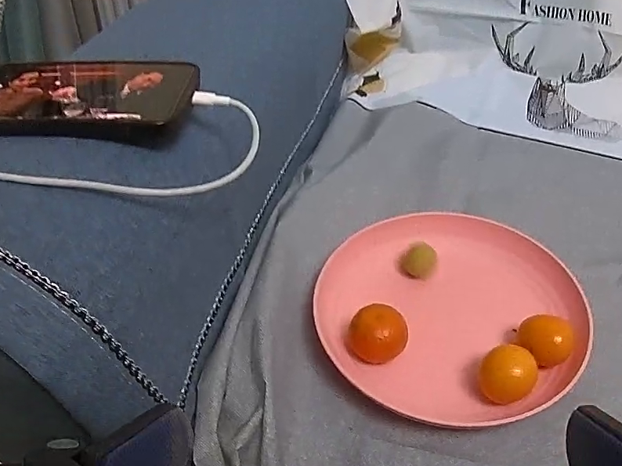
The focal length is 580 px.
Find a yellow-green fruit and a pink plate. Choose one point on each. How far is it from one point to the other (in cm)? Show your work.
Yellow-green fruit: at (420, 259), depth: about 45.0 cm
Pink plate: at (494, 277), depth: about 45.7 cm
Offset in the image plane: about 6.2 cm
Depth offset = 45.7 - 45.0 = 0.7 cm
Distance = sqrt(offset in the image plane^2 + depth offset^2) = sqrt(6.2^2 + 0.7^2) = 6.2 cm
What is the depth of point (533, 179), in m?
0.576
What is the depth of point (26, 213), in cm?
25.9
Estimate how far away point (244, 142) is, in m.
0.377
